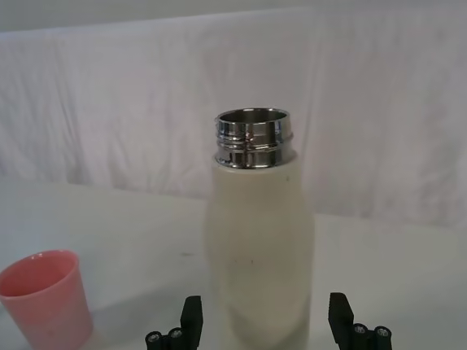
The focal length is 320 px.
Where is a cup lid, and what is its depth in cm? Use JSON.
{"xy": [44, 302], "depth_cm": 26.5}
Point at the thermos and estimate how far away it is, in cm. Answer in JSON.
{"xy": [258, 253], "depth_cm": 16.3}
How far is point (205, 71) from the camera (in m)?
0.556
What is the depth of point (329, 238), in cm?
46.0
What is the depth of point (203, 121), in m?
0.597
